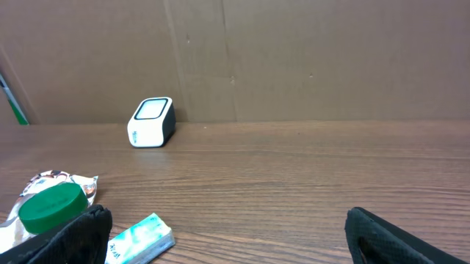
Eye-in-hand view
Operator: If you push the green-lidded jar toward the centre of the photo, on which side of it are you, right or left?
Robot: left
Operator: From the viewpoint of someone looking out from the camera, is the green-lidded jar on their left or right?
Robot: left
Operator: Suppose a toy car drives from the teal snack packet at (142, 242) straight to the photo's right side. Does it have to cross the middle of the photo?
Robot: yes
